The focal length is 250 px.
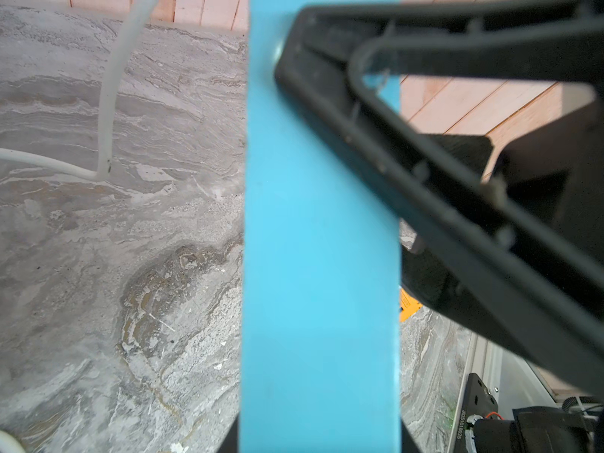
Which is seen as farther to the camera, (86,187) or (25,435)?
(86,187)

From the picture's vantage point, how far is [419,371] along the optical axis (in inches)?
14.31

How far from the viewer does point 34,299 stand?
0.197m

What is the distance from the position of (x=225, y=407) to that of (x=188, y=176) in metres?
0.229

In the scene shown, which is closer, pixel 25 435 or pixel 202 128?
pixel 25 435

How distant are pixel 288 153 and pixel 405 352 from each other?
1.291 ft

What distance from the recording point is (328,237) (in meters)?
0.056

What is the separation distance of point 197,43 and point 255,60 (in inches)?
17.84

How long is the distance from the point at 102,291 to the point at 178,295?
2.23 inches

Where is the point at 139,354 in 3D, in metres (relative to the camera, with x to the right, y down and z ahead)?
(-0.131, 0.098, 0.213)

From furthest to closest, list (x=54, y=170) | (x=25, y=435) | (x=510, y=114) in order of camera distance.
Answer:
(x=510, y=114) > (x=54, y=170) > (x=25, y=435)

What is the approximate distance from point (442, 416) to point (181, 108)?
540 mm

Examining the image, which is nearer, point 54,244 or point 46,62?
point 54,244

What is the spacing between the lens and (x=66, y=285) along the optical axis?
0.686 ft

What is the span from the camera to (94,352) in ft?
0.655

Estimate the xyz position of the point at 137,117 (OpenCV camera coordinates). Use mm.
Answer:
(-188, -116, 306)

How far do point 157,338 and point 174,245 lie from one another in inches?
3.25

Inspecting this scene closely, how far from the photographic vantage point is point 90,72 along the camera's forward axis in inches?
11.82

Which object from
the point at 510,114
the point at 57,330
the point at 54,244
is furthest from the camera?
the point at 510,114

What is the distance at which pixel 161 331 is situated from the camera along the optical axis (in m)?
0.227

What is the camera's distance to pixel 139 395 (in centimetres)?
20.2

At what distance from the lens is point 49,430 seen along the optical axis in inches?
6.79

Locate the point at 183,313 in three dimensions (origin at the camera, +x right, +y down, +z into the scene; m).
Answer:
(-0.109, 0.076, 0.242)
